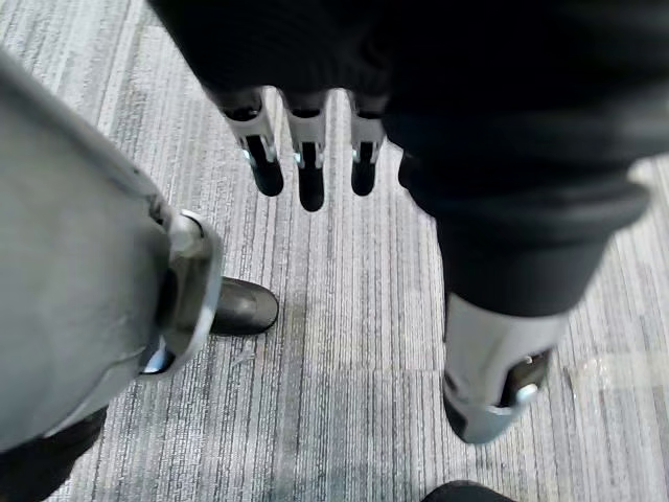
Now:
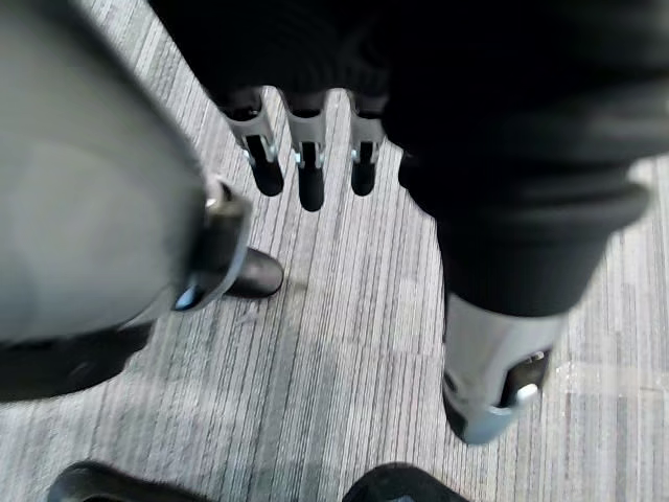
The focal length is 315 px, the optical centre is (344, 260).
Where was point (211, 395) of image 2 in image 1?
[214, 448]
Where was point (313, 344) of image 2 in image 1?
[319, 375]
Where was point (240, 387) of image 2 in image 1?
[245, 434]
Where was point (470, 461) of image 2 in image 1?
[508, 482]
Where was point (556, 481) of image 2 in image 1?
[603, 490]
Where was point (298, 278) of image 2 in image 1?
[295, 305]
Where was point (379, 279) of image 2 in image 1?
[382, 294]
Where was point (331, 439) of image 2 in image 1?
[352, 480]
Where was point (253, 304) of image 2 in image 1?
[249, 341]
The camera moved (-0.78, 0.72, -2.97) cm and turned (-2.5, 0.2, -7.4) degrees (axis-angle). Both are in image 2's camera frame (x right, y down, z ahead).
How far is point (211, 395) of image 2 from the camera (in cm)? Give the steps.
Same point in image 1: (214, 448)
Lens distortion: small
With the camera's turn undone = (214, 448) rotated by (2.5, -0.2, 7.4) degrees = (194, 412)
Parallax in x = 194 - 211 = -17 px
Pixels from centre = 194 - 344 = -150 px
Depth = (focal length * move right - pixels from centre * move ahead) / parallax = (315 * (-0.78) - (-150) * (-2.97)) / (-17) = (-245.7 - 445.5) / (-17) = -691.2 / (-17) = 40.7 cm
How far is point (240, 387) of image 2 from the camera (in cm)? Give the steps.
Same point in image 1: (245, 434)
Lens distortion: small
With the camera's turn undone = (245, 434) rotated by (2.5, -0.2, 7.4) degrees = (226, 403)
Parallax in y = 403 - 387 = 16 px
Pixels from centre = 403 - 260 = 143 px
Depth = (focal length * move down - pixels from centre * move ahead) / parallax = (315 * 0.72 - 143 * (-2.97)) / 16 = (226.8 - (-424.71)) / 16 = 651.51 / 16 = 40.7 cm
